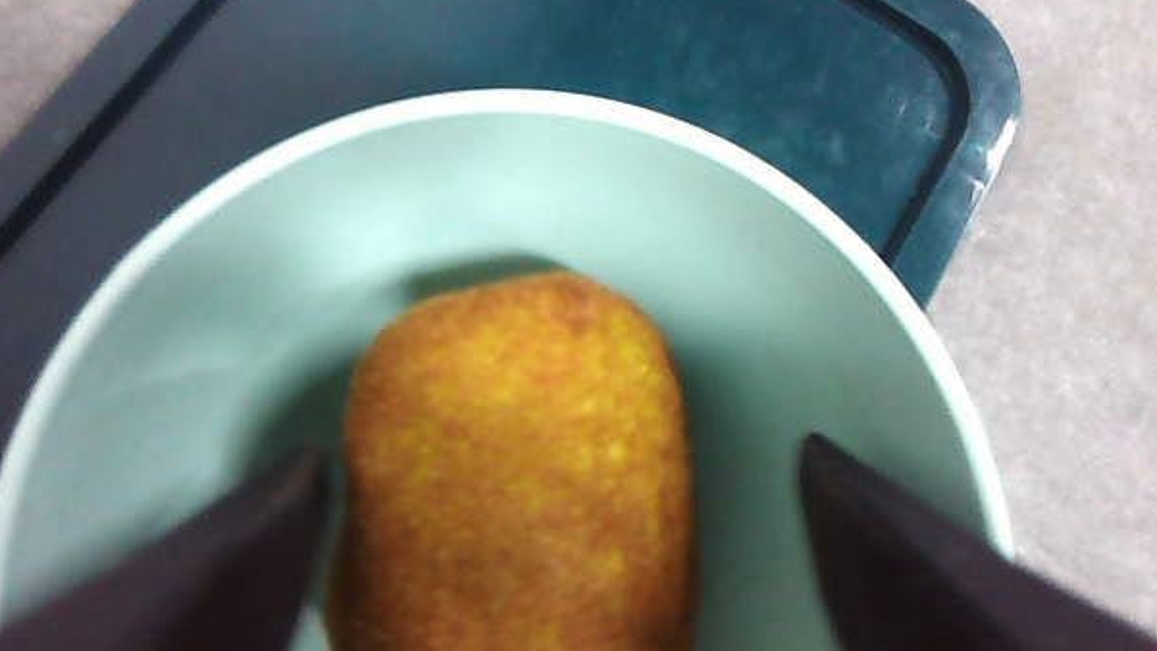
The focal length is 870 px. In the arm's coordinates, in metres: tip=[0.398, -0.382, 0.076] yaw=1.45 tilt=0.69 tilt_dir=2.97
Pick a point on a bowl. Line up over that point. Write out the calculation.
Bowl: at (206, 359)
Where the gripper would land: (572, 463)
Error right in the picture ~ -0.053 m
Error up in the picture ~ 0.015 m
Picture right, in the arm's axes = (cos(yaw), sin(yaw)) = (cos(1.45), sin(1.45)) = (0.121, 0.993)
Picture up, in the arm's axes = (-sin(yaw), cos(yaw)) = (-0.993, 0.121)
Move = error right * picture right + error up * picture up = -0.053 * (0.121, 0.993) + 0.015 * (-0.993, 0.121) = (-0.021, -0.051) m
Goal = tip + move = (0.398, -0.382) + (-0.021, -0.051) = (0.377, -0.433) m
Distance to move = sqrt((-0.021)**2 + (-0.051)**2) = 0.055 m
Lined up before moving (within 0.02 m)? 0.055 >= 0.02, so no
